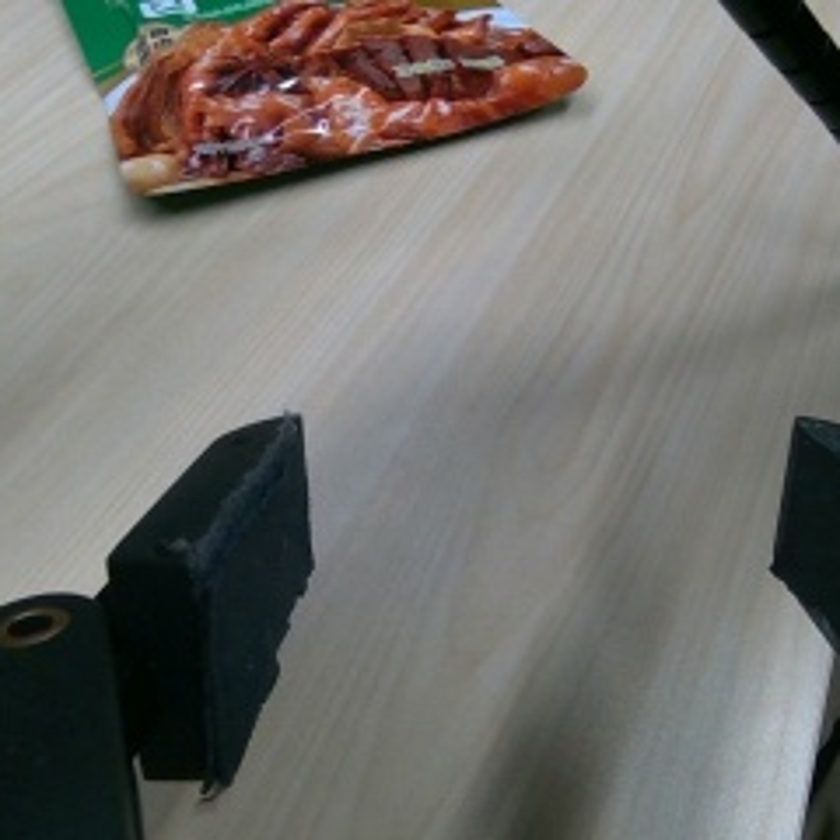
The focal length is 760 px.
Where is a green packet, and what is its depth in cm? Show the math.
Location: (253, 89)
Edges: (106, 98), (558, 98)
Span in the image = 558 − 106 = 452 px
True span ≈ 16.1 cm
Distance = focal length × true span ÷ span in the image = 760 × 16.1 ÷ 452 = 27.1 cm
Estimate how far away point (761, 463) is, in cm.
18.5
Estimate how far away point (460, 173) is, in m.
0.251
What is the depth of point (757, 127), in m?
0.270
